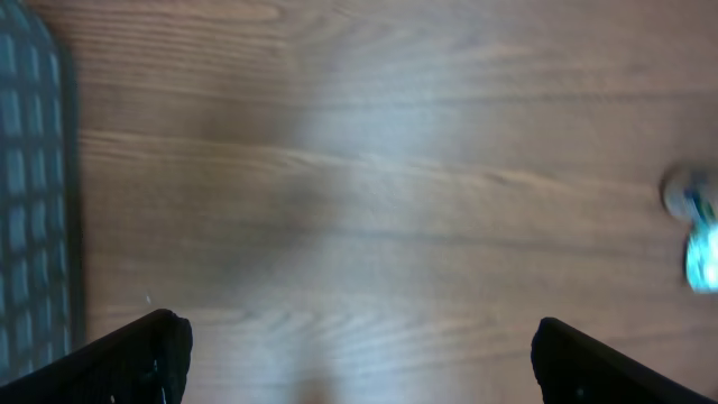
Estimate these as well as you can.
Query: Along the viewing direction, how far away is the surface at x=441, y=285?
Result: About 38.1 cm from the camera.
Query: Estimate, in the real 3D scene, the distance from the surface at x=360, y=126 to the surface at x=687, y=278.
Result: Somewhere around 41.8 cm.
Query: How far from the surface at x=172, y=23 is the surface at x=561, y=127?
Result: roughly 37.8 cm
